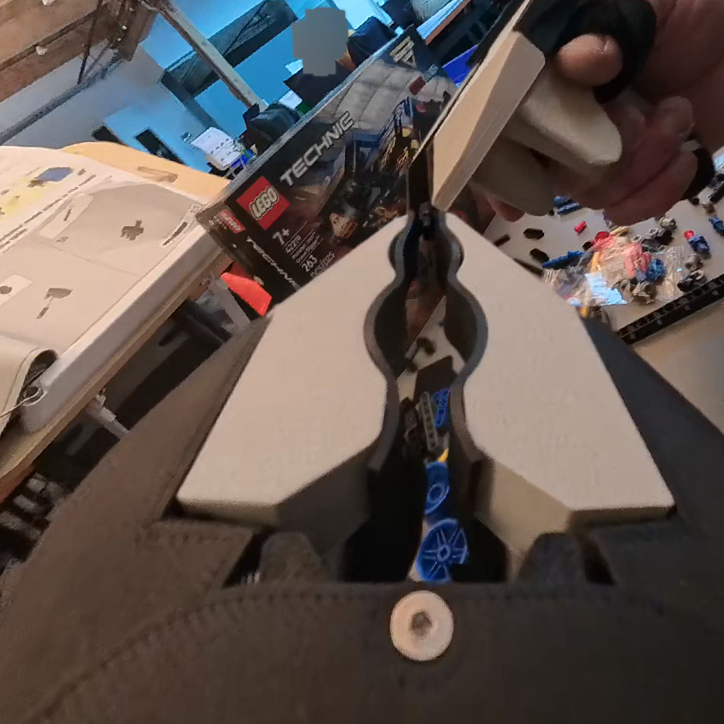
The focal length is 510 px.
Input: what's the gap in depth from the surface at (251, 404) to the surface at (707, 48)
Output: 92 millimeters behind.
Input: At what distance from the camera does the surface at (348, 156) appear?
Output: 400 millimeters or so.
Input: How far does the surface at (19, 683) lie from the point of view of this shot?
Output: Its depth is about 60 millimeters.
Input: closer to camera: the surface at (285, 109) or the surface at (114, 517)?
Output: Going with the surface at (114, 517).
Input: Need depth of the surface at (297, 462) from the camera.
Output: Somewhere near 74 millimeters.
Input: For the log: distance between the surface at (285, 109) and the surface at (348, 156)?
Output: Around 4098 millimeters.
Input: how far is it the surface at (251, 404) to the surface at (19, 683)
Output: approx 37 millimeters
